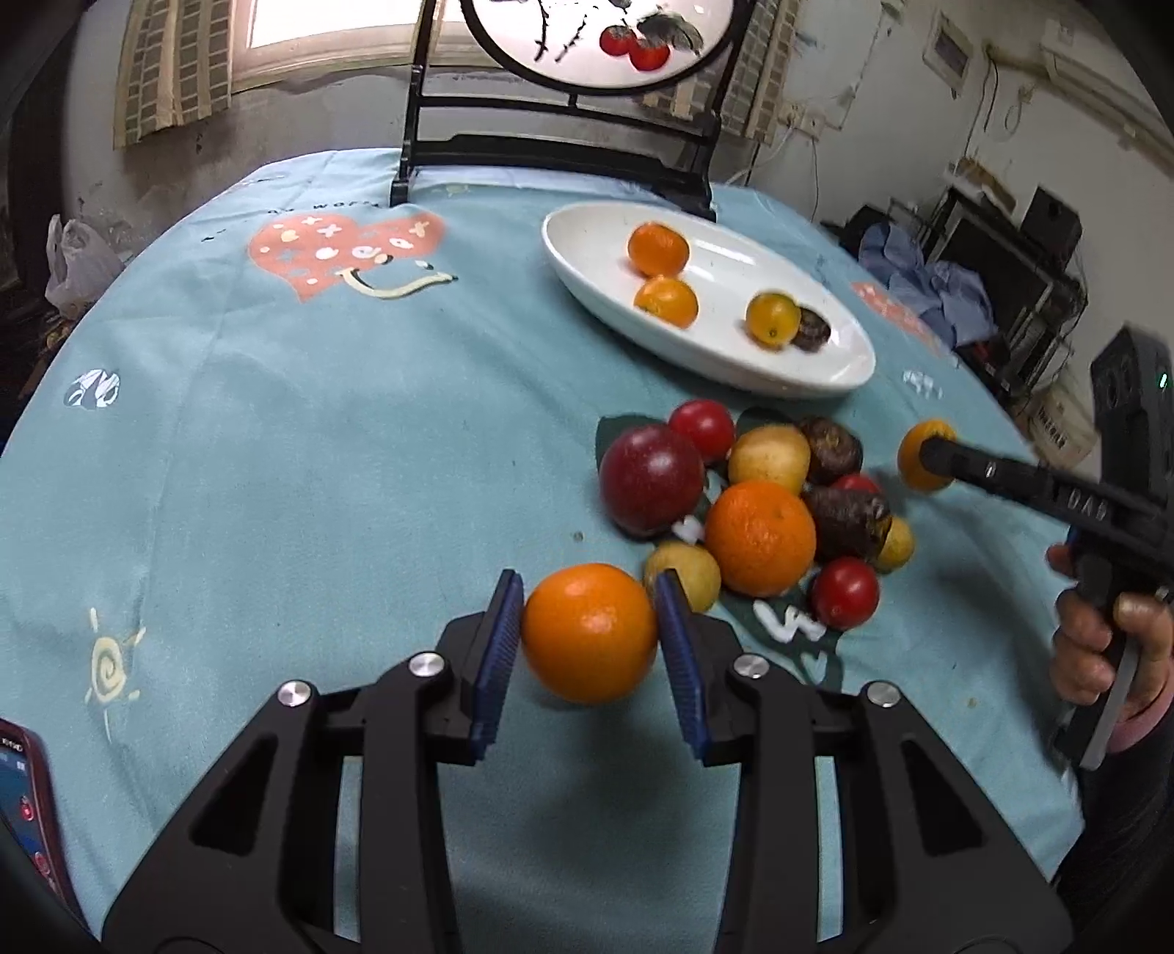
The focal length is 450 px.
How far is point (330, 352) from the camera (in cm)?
19.5
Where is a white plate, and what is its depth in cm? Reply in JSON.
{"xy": [585, 236], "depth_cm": 31.5}
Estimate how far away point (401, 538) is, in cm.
14.6
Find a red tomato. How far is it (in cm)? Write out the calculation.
Position in the image: (703, 422)
Opposite edges: (683, 404), (730, 450)
Span in the image = sqrt((730 - 683)^2 + (450 - 404)^2) = 66 px
Real span: about 2.9 cm
Depth = focal length * real span / span in the image = 450 * 2.9 / 66 = 19.8 cm
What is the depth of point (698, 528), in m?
0.180
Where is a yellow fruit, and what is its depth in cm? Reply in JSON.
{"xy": [698, 571], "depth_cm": 14.2}
